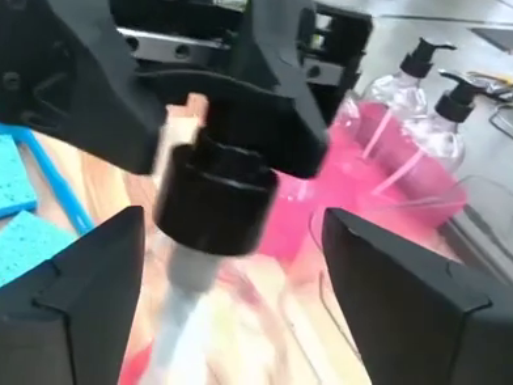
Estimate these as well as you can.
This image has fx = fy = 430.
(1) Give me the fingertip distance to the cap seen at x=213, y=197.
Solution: 0.4 inches
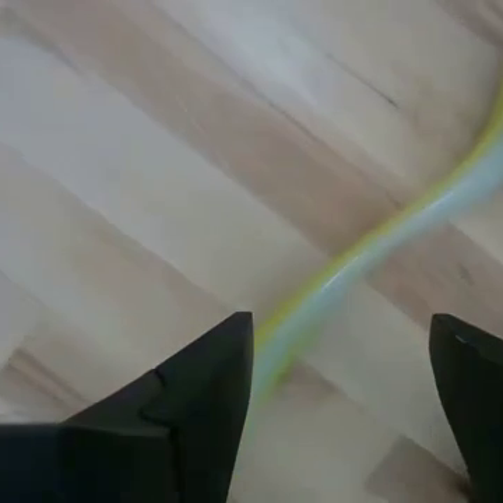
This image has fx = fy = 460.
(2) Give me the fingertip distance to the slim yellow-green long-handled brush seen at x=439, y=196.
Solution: 3.9 inches
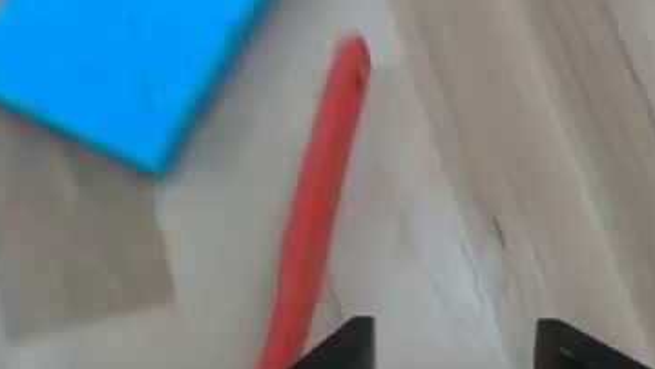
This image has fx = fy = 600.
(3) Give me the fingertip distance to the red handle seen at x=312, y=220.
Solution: 3.3 inches
